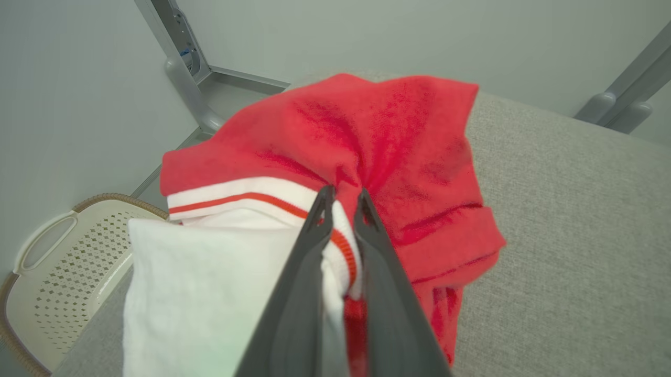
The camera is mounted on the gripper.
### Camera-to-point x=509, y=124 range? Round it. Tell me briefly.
It's 22 cm away.

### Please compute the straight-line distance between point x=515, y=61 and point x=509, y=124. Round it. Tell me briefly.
roughly 34 cm

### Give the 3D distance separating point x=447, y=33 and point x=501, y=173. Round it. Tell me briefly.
About 39 cm.

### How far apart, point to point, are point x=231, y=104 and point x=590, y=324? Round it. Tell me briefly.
81 cm or so.

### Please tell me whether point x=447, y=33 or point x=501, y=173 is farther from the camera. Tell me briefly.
It's point x=447, y=33.

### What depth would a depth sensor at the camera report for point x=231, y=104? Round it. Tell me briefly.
It's roughly 74 cm from the lens.

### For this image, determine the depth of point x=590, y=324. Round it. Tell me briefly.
I'd estimate 13 cm.

